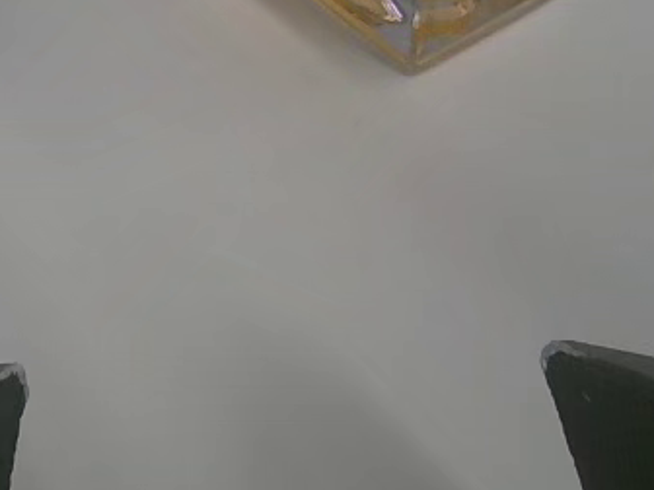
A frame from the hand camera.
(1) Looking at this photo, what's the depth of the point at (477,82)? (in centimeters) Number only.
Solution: 20.3
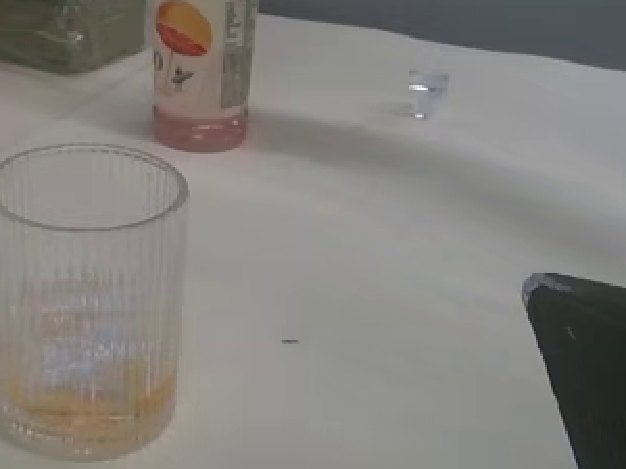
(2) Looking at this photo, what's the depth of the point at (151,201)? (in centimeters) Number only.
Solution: 29.5
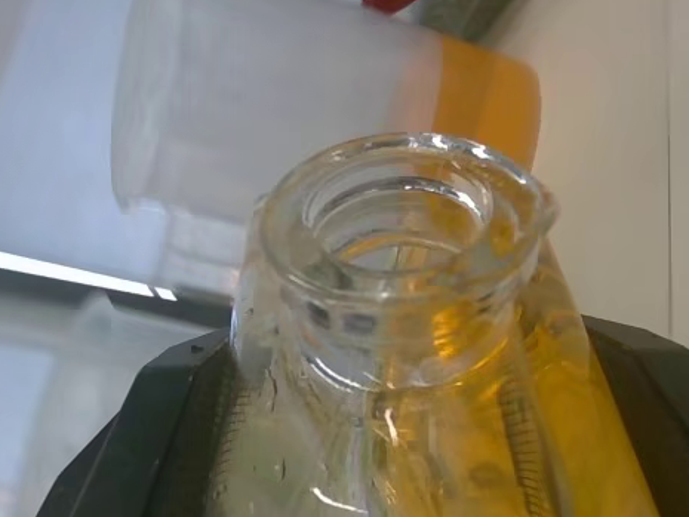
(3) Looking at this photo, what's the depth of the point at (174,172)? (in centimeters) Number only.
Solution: 35.9
